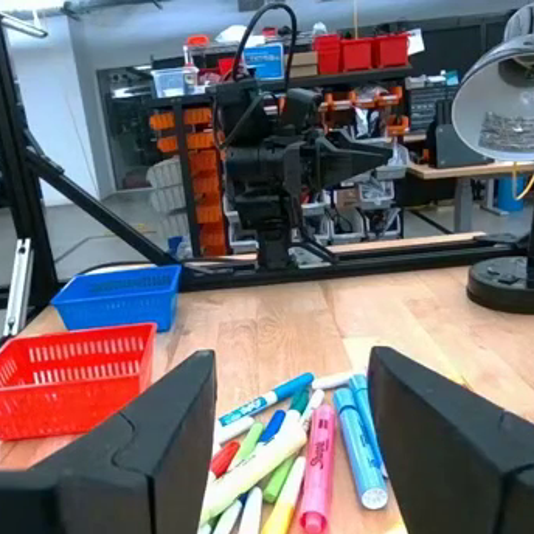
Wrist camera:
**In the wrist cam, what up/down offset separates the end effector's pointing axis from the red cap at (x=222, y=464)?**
down 199 mm

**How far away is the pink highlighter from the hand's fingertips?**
about 235 mm

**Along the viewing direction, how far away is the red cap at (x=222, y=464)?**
about 366 mm

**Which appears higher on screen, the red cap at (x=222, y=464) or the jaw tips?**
the jaw tips

